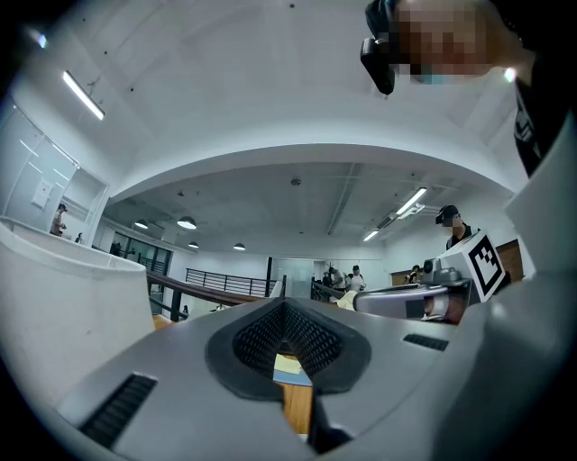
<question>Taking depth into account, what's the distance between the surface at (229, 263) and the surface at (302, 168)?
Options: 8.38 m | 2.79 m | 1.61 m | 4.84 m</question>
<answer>4.84 m</answer>
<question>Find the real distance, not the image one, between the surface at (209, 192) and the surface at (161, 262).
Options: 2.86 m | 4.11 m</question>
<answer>4.11 m</answer>
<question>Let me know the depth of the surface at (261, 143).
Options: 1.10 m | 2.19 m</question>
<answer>1.10 m</answer>
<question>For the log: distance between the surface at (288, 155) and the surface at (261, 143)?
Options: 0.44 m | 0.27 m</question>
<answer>0.27 m</answer>
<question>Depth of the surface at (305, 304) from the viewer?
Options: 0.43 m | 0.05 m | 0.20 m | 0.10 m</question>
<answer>0.10 m</answer>
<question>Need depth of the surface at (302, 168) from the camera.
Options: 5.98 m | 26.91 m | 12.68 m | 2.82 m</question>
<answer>2.82 m</answer>
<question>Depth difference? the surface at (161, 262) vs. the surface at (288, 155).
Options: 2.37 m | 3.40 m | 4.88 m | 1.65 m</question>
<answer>3.40 m</answer>
